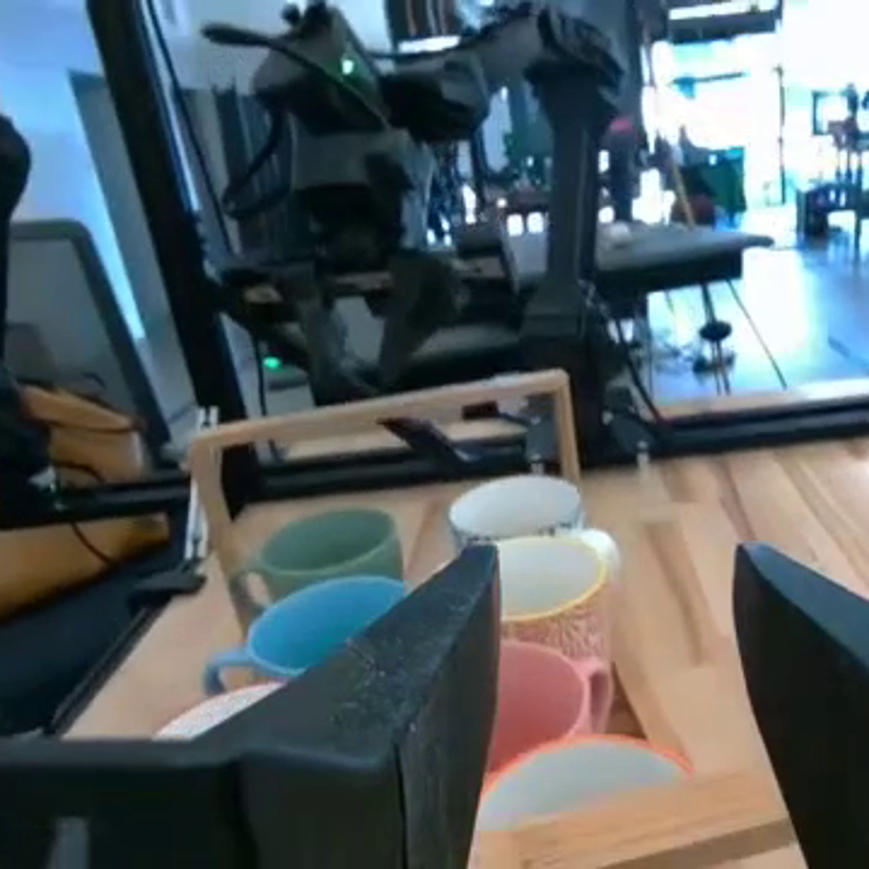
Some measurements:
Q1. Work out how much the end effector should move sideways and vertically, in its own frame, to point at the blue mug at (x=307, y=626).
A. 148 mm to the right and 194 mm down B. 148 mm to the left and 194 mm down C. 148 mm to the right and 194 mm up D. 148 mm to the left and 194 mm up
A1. B

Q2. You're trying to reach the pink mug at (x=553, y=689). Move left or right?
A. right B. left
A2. B

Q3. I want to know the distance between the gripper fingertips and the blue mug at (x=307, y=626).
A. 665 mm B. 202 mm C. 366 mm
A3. C

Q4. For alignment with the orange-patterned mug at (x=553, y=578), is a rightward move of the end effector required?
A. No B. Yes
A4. A

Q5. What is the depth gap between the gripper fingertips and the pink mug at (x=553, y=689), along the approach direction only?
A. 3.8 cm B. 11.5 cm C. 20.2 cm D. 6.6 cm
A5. C

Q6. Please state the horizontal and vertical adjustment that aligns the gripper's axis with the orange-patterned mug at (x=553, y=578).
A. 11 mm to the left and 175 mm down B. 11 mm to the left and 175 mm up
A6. A

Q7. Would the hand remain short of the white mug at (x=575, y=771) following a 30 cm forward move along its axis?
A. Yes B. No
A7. B

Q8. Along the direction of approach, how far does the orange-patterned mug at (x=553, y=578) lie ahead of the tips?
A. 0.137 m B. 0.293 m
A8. B

